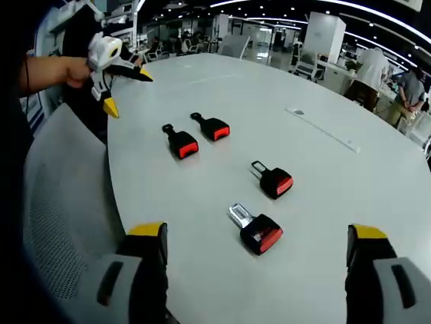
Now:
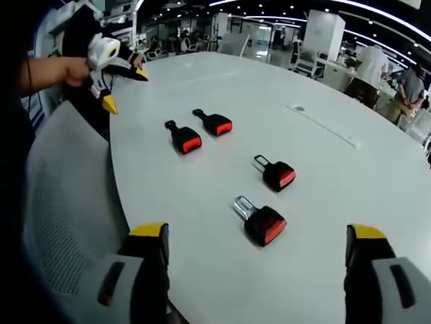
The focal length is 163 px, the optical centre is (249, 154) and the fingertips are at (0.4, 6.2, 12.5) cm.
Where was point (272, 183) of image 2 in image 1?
[269, 191]
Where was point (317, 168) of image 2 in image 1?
[315, 173]
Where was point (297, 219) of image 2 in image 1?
[294, 226]
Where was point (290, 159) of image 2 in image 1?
[288, 163]
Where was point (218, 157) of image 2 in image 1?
[215, 162]
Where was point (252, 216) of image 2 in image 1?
[248, 225]
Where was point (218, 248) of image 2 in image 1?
[214, 256]
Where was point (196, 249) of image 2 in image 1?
[192, 256]
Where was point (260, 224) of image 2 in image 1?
[256, 233]
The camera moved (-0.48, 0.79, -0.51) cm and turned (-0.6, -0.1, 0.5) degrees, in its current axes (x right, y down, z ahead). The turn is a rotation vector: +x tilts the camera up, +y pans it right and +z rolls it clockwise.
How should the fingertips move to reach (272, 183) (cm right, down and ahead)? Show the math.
In image 1: (269, 191)
Lens distortion: small
Corrected for the turn = (269, 191) rotated by (0.6, 0.1, -0.5) degrees = (270, 189)
Parallax in y = 189 - 183 = 6 px, too small to triangulate
Depth ≈ 28.4 cm
Right of the camera ≈ 4.1 cm
Down from the camera ≈ 5.2 cm
Offset = (right, down, depth) - fingertips = (4.1, 5.2, 28.4) - (0.4, 6.2, 12.5) = (3.7, -1.0, 15.9) cm
If I closed now, would that point be between the fingertips? no
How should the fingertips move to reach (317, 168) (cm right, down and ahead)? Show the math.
In image 1: (315, 173)
Lens distortion: small
Corrected for the turn = (315, 173) rotated by (0.6, 0.1, -0.5) degrees = (315, 171)
Parallax in y = 171 - 168 = 3 px, too small to triangulate
Depth ≈ 34.4 cm
Right of the camera ≈ 15.2 cm
Down from the camera ≈ 3.2 cm
Offset = (right, down, depth) - fingertips = (15.2, 3.2, 34.4) - (0.4, 6.2, 12.5) = (14.8, -3.0, 21.9) cm
If I closed now, would that point be between the fingertips? no
